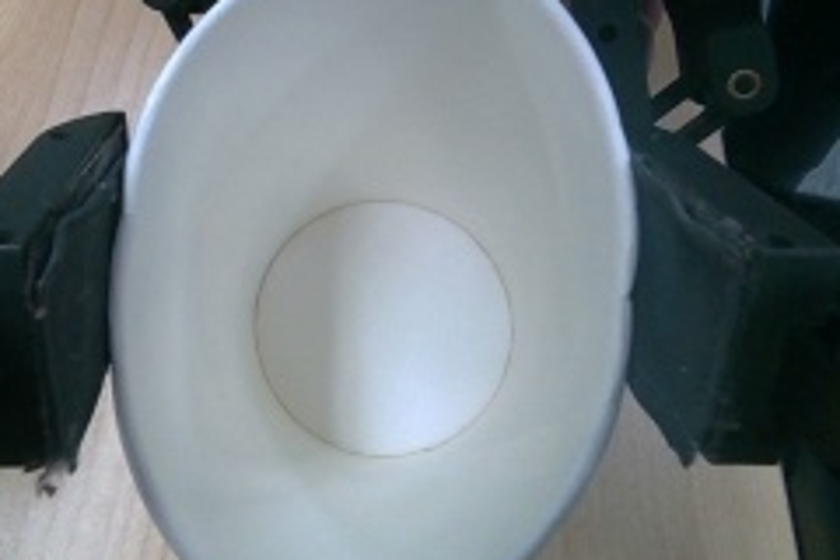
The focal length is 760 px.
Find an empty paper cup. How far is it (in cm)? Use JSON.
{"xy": [379, 267], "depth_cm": 13.0}
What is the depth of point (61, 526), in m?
0.197
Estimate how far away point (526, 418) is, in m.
0.100
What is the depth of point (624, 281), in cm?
9.2
